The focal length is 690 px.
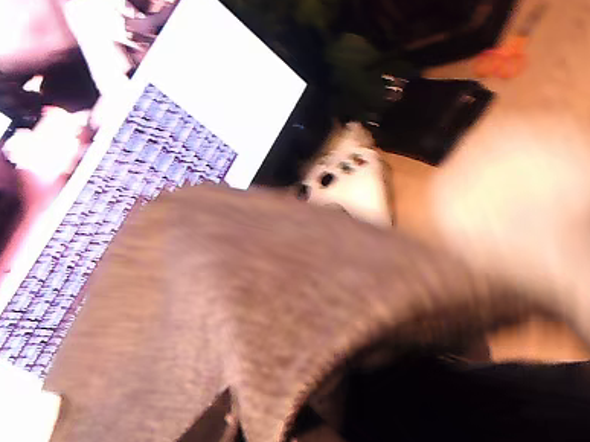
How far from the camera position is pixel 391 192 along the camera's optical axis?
2.334 ft

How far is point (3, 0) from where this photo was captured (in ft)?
1.765

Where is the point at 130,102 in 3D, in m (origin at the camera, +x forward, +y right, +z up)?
(0.597, -0.143, 0.103)

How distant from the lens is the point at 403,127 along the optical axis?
0.720 meters

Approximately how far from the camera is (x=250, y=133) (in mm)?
665

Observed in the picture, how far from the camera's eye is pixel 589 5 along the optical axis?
2.210ft

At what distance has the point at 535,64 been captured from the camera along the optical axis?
26.60 inches

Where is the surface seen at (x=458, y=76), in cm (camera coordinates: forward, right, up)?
(74.6, 16.8, 14.9)

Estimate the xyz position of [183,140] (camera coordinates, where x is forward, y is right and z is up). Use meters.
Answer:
(0.625, -0.101, 0.073)

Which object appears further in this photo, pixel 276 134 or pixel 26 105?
pixel 276 134

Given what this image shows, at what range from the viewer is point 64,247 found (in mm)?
565

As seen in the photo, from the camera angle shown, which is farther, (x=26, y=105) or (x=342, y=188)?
(x=342, y=188)

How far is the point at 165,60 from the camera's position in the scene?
0.615 meters

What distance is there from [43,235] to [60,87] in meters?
0.123

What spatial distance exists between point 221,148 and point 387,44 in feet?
0.804

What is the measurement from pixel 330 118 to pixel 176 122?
8.74 inches

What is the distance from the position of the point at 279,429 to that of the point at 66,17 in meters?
0.535

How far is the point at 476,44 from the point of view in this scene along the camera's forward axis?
0.730m

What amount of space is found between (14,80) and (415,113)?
15.23 inches

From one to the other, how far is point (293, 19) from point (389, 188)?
201 mm
